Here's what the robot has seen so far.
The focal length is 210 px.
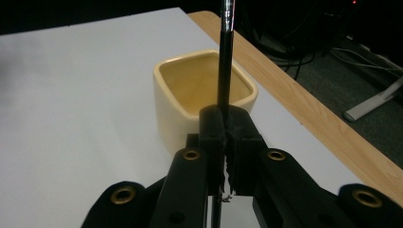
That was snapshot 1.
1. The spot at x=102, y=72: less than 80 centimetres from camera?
yes
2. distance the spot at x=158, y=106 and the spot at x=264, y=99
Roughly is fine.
20 centimetres
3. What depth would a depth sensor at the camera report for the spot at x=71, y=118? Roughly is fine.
28 centimetres
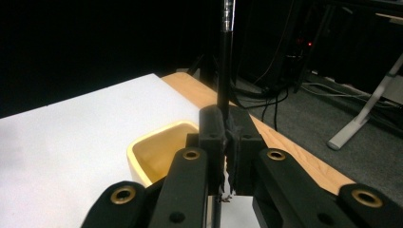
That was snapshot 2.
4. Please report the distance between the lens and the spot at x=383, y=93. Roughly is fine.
128 centimetres
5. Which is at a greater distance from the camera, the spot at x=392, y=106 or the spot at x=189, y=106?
the spot at x=392, y=106
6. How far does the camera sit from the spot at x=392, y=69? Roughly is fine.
117 centimetres
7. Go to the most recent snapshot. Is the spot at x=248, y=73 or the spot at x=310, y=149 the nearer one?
the spot at x=310, y=149
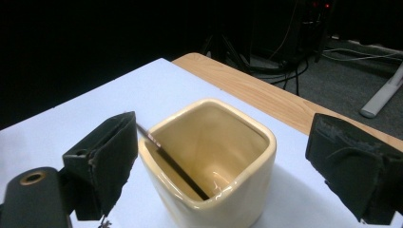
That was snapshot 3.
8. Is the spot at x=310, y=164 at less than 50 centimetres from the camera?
yes
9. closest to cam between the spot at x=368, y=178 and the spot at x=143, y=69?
the spot at x=368, y=178
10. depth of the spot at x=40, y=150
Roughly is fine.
31 centimetres
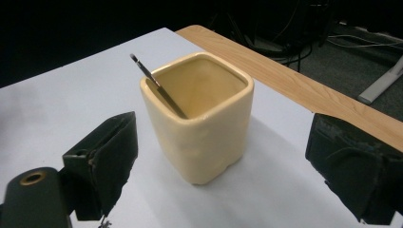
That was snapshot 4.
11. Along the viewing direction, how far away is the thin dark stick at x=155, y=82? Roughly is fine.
19 centimetres
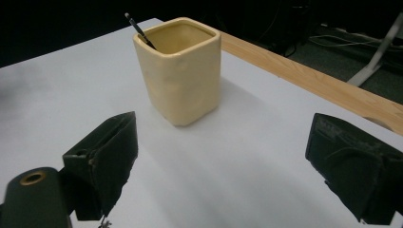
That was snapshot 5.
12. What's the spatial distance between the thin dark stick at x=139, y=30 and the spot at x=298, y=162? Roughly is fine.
24 centimetres
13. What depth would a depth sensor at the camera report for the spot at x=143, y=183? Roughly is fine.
23 centimetres
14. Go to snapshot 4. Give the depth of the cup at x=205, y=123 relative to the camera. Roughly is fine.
16 centimetres
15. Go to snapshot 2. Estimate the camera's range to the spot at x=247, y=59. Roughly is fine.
166 centimetres
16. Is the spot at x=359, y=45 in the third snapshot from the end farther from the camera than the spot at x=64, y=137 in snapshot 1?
yes
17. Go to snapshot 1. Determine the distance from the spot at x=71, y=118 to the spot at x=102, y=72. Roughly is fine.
10 centimetres
